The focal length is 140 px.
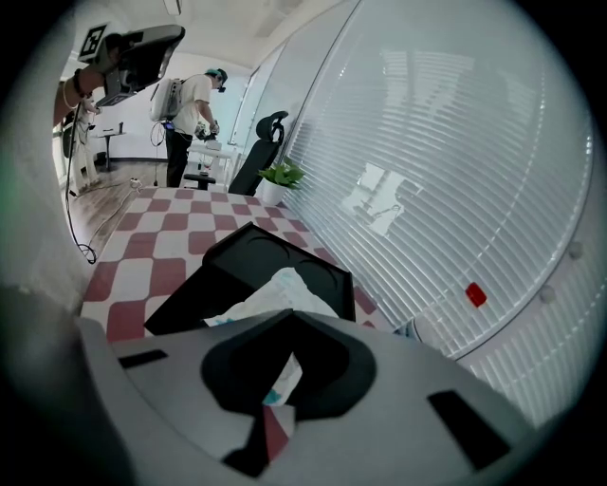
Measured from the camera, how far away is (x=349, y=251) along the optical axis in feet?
1.575

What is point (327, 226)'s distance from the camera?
560 mm

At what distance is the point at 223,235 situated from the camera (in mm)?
351

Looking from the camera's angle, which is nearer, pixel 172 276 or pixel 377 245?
pixel 172 276

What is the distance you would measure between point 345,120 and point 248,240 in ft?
1.913

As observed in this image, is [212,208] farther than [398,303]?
Yes

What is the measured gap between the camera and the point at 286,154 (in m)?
0.759

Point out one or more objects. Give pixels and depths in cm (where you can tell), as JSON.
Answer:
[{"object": "white packet", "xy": [269, 296]}, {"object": "black box", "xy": [249, 250], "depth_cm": 25.3}]

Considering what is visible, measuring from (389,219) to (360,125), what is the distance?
0.353 m

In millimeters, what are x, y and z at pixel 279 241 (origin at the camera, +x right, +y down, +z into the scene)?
(-39, 0, 304)

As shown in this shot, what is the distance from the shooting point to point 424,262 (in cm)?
29.0

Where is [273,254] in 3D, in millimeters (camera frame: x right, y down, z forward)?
(-45, 25, 269)

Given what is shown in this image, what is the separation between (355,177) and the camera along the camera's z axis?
1.480 feet

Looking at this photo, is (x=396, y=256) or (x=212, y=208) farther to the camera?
(x=212, y=208)

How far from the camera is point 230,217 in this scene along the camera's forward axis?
1.416 ft

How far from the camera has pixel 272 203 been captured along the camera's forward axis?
0.649 metres

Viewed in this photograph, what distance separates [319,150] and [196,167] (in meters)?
2.564

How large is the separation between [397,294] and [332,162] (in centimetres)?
52.4
